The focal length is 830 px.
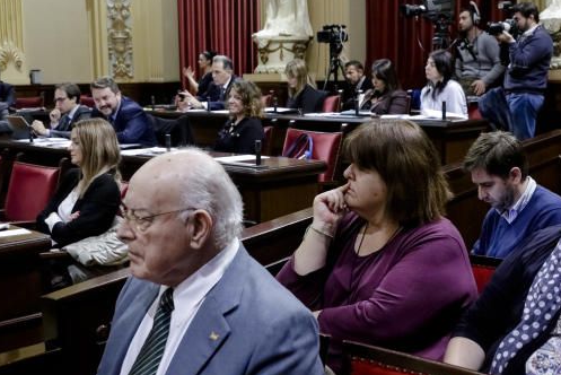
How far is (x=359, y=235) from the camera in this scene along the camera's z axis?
212cm

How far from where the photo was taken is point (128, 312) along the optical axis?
5.34 ft

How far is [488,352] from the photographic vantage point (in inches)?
67.2

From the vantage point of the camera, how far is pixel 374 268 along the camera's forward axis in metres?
2.00

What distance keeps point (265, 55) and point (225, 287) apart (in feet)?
25.1

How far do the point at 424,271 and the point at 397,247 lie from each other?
120 mm

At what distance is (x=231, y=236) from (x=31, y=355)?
2.82 feet

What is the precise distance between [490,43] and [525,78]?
0.97 m

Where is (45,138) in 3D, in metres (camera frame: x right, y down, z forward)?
(-1.70, -0.36, 6.14)

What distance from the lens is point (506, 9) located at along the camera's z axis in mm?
6365

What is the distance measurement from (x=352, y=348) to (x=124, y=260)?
2128 millimetres

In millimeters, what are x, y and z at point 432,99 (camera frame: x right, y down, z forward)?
(1140, -654, 6125)

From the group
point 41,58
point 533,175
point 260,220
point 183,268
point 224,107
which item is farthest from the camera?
point 41,58

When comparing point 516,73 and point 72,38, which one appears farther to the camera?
point 72,38

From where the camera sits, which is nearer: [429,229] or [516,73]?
[429,229]

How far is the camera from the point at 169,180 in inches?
59.1

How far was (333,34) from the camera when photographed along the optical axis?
24.8ft

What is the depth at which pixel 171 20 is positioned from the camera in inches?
427

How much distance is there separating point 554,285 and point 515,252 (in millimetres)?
186

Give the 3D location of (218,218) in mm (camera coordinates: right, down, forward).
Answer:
(-112, 57, 1518)

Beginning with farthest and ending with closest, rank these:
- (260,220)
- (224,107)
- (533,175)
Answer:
1. (224,107)
2. (533,175)
3. (260,220)

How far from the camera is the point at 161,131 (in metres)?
6.81

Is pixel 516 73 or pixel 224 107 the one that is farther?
pixel 224 107
